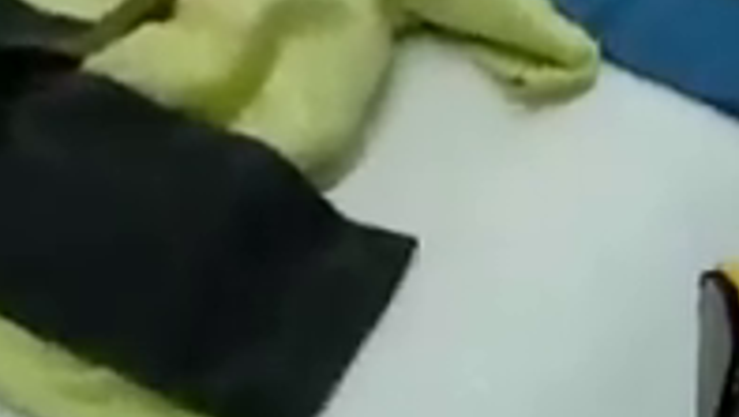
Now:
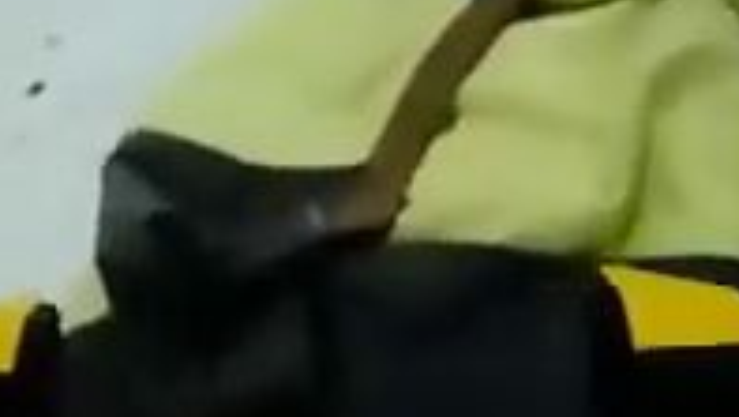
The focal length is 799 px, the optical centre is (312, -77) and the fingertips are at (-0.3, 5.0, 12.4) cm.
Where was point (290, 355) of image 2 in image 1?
out of view
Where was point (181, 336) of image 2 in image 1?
out of view
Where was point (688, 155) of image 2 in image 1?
[284, 69]
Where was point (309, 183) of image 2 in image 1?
[49, 20]
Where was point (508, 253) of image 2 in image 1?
[142, 96]
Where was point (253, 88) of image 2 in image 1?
out of view
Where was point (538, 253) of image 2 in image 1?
[159, 102]
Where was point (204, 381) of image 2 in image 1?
out of view
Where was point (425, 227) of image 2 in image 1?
[106, 66]
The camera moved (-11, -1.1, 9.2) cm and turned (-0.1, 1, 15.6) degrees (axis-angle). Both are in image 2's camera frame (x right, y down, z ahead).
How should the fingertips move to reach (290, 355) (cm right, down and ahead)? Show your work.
Same point in image 1: out of view, so can't triangulate
Depth by eye ≈ 19.2 cm
Right of the camera ≈ -0.6 cm
Down from the camera ≈ 11.5 cm
Offset = (right, down, depth) - fingertips = (-0.6, 11.5, 19.2) - (-0.3, 5.0, 12.4) = (-0.3, 6.5, 6.8) cm
If I closed now, would that point be between the fingertips? no
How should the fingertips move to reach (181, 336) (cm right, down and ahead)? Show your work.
Same point in image 1: out of view, so can't triangulate
Depth by eye ≈ 20.3 cm
Right of the camera ≈ -3.7 cm
Down from the camera ≈ 11.7 cm
Offset = (right, down, depth) - fingertips = (-3.7, 11.7, 20.3) - (-0.3, 5.0, 12.4) = (-3.4, 6.7, 7.9) cm
If I closed now, would that point be between the fingertips? no
